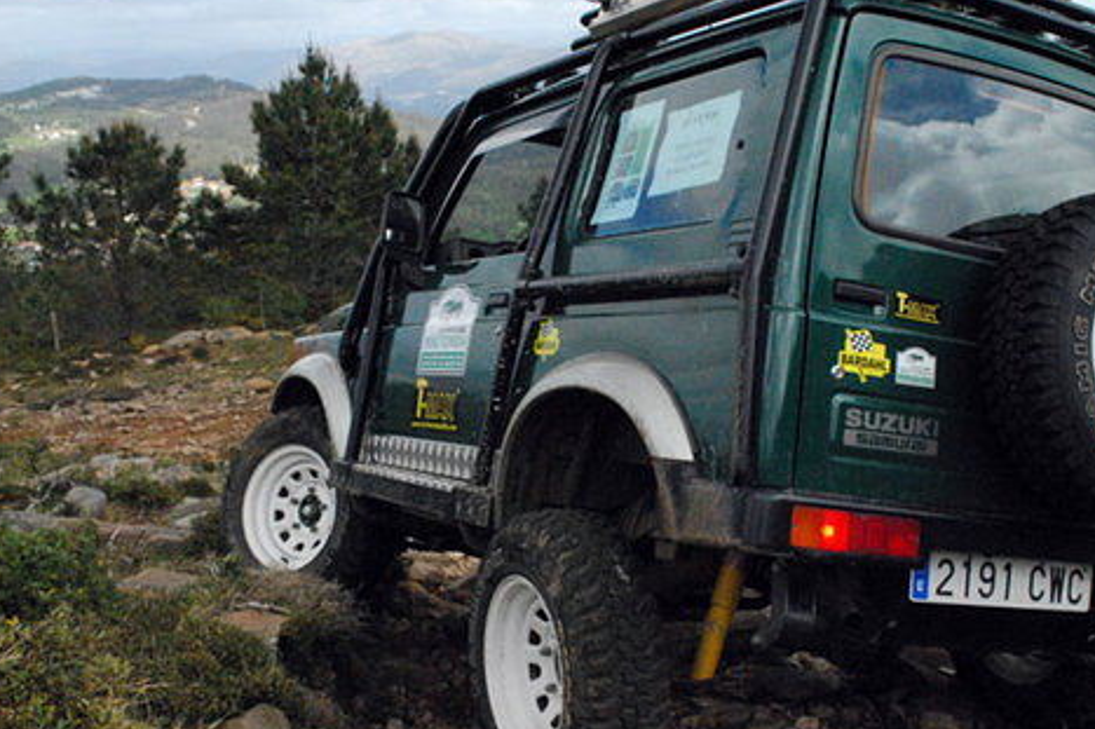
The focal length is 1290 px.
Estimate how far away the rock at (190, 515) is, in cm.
829.7
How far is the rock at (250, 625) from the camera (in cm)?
462.5
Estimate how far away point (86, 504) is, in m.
8.19
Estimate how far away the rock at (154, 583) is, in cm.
523.4
